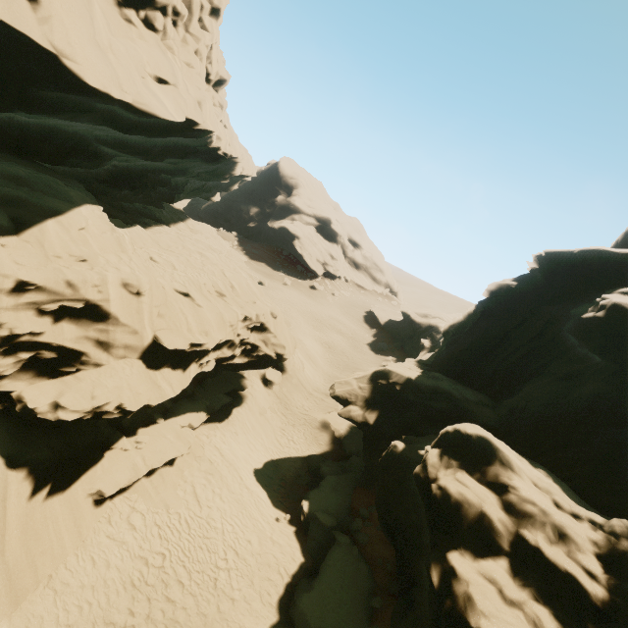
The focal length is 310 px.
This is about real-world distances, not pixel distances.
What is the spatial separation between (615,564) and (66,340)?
16547 millimetres

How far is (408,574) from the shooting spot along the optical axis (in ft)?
35.5

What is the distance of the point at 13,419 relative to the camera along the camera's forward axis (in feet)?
31.4

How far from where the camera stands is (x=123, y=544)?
35.9 ft

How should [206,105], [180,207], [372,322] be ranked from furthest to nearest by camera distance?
[372,322] → [180,207] → [206,105]

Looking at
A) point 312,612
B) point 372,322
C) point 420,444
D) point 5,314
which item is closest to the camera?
point 5,314

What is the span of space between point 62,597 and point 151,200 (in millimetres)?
25280

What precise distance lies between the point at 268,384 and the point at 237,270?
957cm

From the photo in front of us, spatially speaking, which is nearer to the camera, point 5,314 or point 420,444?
point 5,314

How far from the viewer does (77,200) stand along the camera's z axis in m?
13.5

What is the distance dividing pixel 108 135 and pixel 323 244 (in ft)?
163

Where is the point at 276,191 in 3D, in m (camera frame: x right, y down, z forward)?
(-8.60, -27.82, 71.50)

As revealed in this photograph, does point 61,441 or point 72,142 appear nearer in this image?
point 61,441

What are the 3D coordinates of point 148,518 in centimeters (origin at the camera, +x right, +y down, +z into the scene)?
(-632, 782, 1201)

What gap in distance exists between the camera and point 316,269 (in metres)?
57.5

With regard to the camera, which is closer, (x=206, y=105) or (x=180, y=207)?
(x=206, y=105)

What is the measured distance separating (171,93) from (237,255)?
22652mm

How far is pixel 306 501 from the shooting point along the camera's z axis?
15.4m

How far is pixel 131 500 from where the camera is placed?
12156 millimetres

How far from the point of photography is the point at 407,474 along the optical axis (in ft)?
41.9

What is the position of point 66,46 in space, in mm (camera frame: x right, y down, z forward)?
(-5779, -6237, 7324)

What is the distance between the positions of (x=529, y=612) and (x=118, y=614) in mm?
11371

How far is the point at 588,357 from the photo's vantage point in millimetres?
14523
